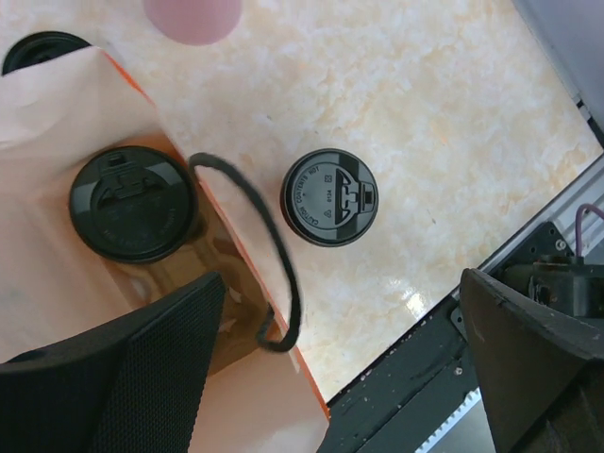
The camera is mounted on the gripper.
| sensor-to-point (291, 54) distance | 481 mm |
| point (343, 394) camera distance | 478 mm |
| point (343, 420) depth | 475 mm |
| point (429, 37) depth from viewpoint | 512 mm |
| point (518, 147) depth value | 528 mm |
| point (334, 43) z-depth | 491 mm |
